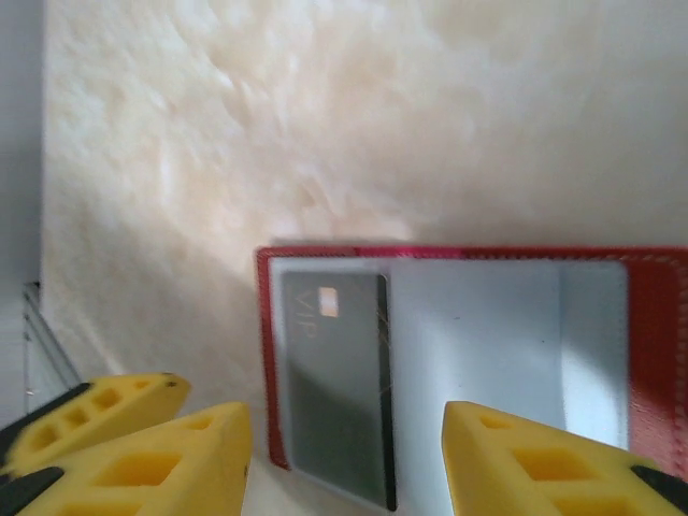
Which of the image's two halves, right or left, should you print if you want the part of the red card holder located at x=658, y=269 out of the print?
left

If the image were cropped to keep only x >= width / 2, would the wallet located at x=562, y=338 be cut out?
no

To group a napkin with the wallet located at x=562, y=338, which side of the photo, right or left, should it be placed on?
right

